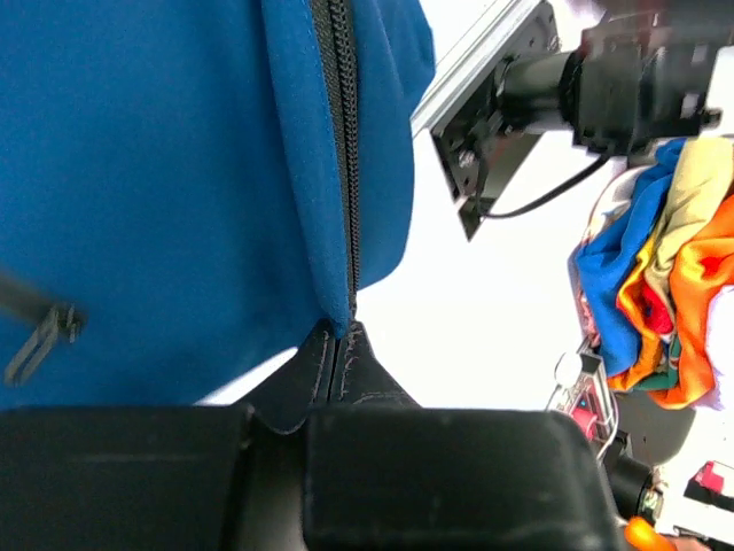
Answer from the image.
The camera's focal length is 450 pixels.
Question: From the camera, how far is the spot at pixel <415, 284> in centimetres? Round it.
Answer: 38 cm

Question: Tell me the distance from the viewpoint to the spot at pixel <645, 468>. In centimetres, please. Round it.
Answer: 80 cm

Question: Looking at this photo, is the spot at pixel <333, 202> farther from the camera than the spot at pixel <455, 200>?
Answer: no

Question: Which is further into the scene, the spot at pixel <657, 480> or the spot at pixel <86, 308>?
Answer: the spot at pixel <657, 480>

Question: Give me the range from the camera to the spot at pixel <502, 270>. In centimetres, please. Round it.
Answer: 47 cm

